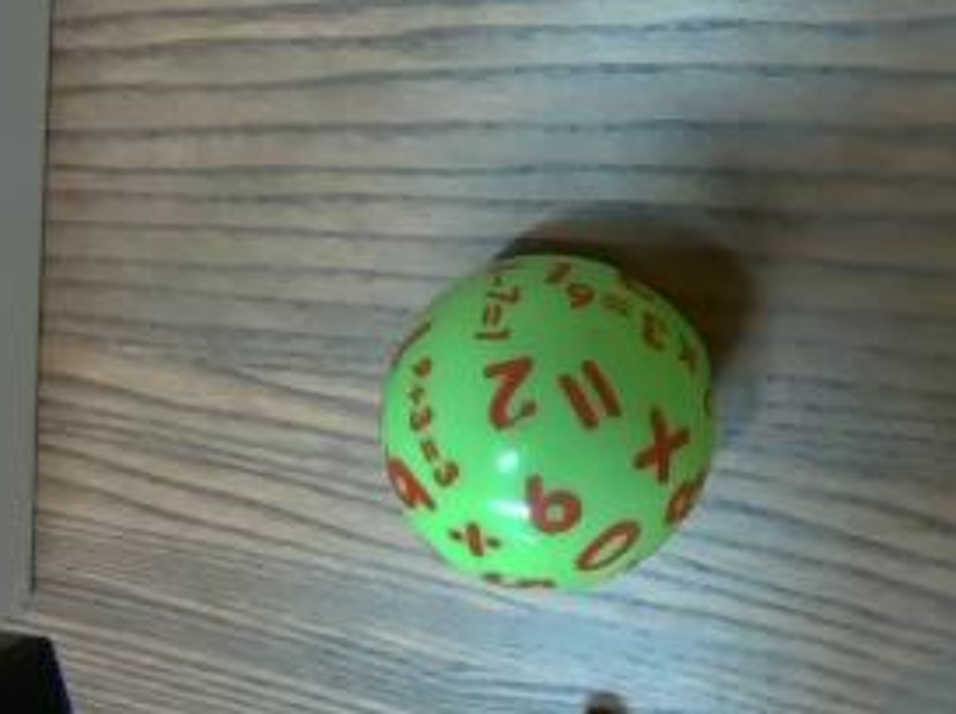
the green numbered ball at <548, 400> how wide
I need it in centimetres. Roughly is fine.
6

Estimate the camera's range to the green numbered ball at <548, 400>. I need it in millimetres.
195

